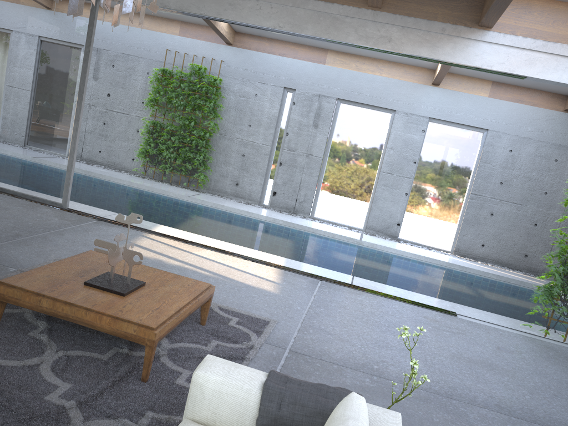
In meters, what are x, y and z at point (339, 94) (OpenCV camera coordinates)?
(1.10, -2.35, 9.73)

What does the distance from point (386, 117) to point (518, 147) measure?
98.6 inches

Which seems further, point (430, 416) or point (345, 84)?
point (345, 84)

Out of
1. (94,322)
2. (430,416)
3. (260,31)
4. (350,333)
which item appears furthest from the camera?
(260,31)

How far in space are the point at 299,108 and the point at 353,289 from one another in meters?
5.12

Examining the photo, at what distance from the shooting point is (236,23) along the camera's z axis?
5.76m

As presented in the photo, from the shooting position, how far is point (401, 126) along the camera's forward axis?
9579 mm

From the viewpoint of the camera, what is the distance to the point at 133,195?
883 cm

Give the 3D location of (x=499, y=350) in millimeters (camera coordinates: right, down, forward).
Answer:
(2121, 1357, 4841)

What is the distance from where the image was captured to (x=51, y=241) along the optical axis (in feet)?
16.8

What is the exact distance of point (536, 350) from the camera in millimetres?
5101

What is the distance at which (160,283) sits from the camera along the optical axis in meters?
3.60

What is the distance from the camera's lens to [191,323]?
3860mm

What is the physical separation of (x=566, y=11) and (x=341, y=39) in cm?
229

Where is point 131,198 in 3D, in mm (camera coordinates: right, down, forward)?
(-2644, -255, 8542)

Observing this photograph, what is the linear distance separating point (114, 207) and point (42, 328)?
4527mm

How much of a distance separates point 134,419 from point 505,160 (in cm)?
860

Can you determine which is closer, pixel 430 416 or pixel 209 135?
pixel 430 416

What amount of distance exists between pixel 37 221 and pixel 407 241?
22.2 ft

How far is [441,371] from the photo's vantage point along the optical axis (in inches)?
159

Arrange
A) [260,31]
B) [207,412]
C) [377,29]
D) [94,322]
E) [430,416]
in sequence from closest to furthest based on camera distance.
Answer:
1. [207,412]
2. [94,322]
3. [430,416]
4. [377,29]
5. [260,31]

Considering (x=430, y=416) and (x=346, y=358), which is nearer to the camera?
(x=430, y=416)

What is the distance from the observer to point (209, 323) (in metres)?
3.95
